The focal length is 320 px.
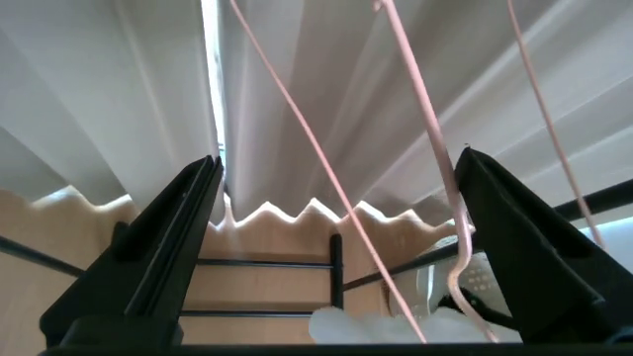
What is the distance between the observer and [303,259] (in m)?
1.15

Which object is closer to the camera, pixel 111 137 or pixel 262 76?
pixel 262 76

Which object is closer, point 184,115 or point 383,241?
point 184,115

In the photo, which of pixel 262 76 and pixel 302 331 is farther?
pixel 302 331

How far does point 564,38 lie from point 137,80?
0.64 m

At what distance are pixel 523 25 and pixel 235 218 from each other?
0.95m

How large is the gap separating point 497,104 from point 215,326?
978mm

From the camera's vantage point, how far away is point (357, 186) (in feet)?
3.02

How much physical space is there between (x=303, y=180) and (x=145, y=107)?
0.47 metres

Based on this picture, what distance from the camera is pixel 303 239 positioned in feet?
3.87

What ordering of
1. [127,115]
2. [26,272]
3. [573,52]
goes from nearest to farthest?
[573,52]
[127,115]
[26,272]

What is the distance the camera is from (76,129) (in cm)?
64.2

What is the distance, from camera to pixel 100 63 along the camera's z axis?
0.48 meters

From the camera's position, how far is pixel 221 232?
1128 millimetres

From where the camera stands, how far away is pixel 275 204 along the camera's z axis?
3.706ft

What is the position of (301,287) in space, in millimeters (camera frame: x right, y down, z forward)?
(-41, 390, 1108)

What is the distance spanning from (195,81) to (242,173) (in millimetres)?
339

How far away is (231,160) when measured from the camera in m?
0.77

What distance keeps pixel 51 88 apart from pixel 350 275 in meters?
0.98

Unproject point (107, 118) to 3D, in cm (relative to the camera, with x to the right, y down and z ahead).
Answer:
(-39.3, -10.7, 61.0)

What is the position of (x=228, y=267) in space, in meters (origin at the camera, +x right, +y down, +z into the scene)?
(-0.286, 0.316, 1.090)

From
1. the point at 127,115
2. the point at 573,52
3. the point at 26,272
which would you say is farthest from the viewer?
the point at 26,272

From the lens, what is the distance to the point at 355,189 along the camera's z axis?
36.89 inches
